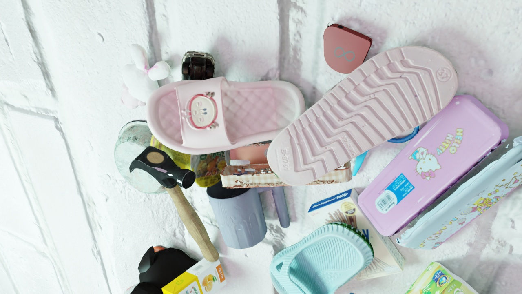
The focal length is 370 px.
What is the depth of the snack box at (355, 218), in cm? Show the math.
Edge pixels: (328, 197), (384, 276)
Actual size across the line of sight ≈ 15.2 cm
Apparent size = sqrt((384 - 328)^2 + (276 - 197)^2) = 97 px
Depth = focal length * actual size / apparent size = 370 * 15.2 / 97 = 58.0 cm
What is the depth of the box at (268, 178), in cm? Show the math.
Edge pixels: (222, 170), (351, 167)
Actual size across the line of sight ≈ 18.0 cm
Apparent size = sqrt((351 - 222)^2 + (170 - 167)^2) = 129 px
Depth = focal length * actual size / apparent size = 370 * 18.0 / 129 = 51.6 cm
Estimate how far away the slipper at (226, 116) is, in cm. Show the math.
Edge pixels: (146, 120), (305, 105)
Actual size across the line of sight ≈ 22.0 cm
Apparent size = sqrt((305 - 146)^2 + (120 - 105)^2) = 160 px
Depth = focal length * actual size / apparent size = 370 * 22.0 / 160 = 50.9 cm
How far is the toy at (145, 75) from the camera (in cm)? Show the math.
Edge pixels: (163, 60), (131, 109)
Actual size across the line of sight ≈ 9.5 cm
Apparent size = sqrt((163 - 131)^2 + (109 - 60)^2) = 59 px
Depth = focal length * actual size / apparent size = 370 * 9.5 / 59 = 59.6 cm
